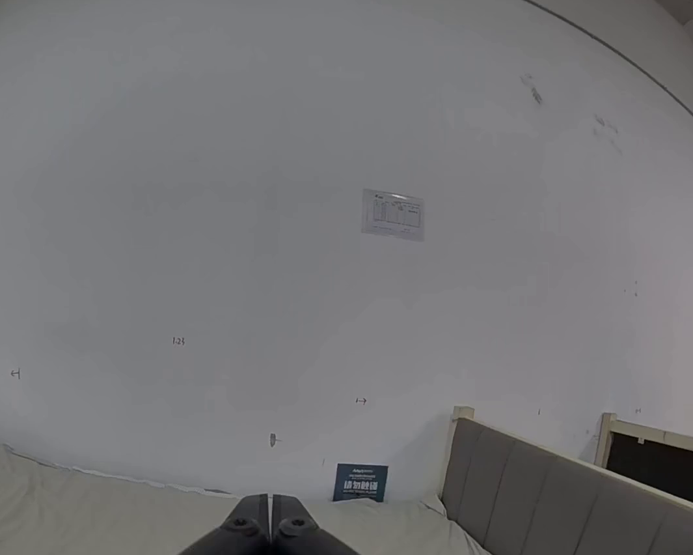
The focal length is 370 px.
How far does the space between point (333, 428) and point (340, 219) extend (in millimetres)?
690

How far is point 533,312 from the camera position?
1.345 metres

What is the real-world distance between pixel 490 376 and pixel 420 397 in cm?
28.9

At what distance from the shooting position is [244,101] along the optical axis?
125.8cm

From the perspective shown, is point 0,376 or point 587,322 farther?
point 587,322

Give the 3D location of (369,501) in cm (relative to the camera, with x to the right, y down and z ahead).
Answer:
(9.9, 71.9, 105.5)

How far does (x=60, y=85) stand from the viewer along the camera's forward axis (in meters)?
1.125

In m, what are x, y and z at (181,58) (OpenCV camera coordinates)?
(-0.607, -0.914, 1.243)

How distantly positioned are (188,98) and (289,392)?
3.717 feet

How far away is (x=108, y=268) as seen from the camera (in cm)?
105.7

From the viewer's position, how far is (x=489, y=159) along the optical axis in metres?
1.428

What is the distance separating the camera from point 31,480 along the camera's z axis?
0.638 meters

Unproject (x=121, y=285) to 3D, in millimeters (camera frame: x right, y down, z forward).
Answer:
(-731, 6, 1057)

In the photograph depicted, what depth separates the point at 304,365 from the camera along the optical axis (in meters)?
1.138

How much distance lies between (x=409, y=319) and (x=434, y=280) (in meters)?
0.169

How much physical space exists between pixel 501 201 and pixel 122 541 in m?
1.630

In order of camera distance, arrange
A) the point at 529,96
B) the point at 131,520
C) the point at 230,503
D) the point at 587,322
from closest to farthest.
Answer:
1. the point at 131,520
2. the point at 230,503
3. the point at 587,322
4. the point at 529,96

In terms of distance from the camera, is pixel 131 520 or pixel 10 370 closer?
pixel 131 520

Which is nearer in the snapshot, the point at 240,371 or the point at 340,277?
the point at 240,371

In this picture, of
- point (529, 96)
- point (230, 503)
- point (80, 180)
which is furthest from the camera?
point (529, 96)

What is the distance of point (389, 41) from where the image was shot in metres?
1.453

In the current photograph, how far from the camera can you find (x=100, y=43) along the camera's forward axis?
119.1cm

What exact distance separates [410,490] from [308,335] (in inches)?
25.58
